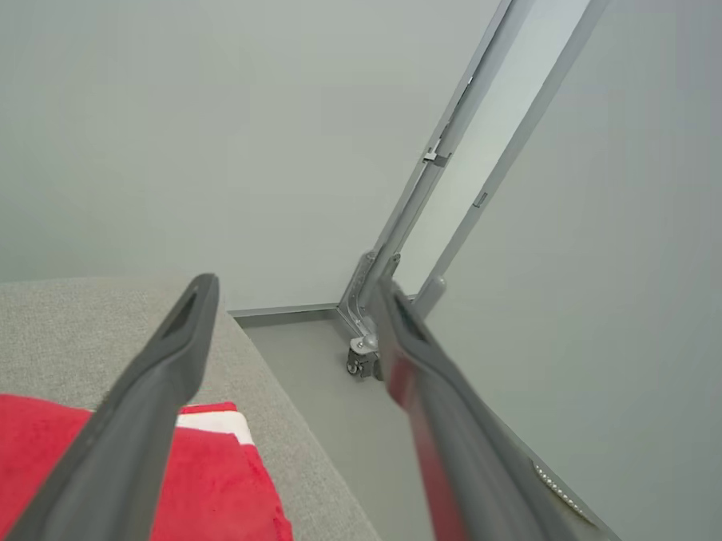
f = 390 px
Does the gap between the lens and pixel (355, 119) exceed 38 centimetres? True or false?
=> true
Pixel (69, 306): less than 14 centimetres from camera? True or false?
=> false
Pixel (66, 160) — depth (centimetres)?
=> ~47.2 centimetres
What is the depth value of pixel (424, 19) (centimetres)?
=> ~63.0 centimetres
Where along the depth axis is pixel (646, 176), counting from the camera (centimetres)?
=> ~54.6 centimetres
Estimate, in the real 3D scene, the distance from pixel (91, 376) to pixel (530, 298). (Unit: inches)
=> ~24.1 inches
